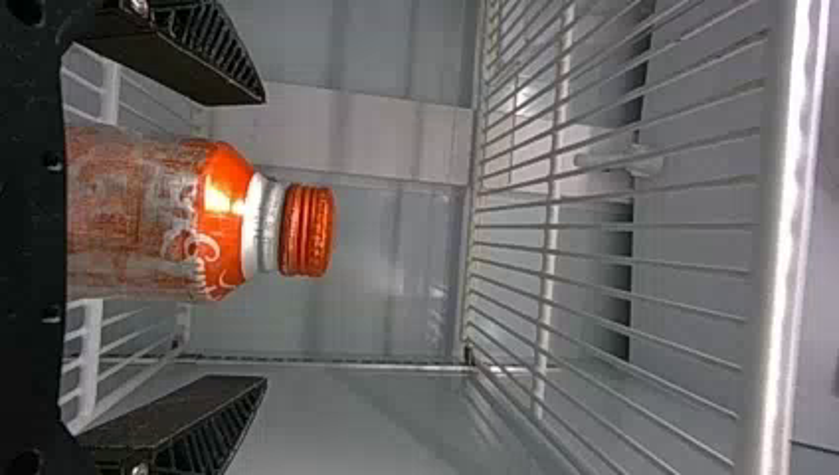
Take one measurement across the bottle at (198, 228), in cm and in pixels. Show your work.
Real size: about 6.0 cm
Endpoints: (196, 301), (201, 139)
Size in the image = sqrt((201 - 196)^2 + (301 - 139)^2) = 162 px
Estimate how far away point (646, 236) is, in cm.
47.8
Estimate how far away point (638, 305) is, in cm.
48.5
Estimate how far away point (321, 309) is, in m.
0.461
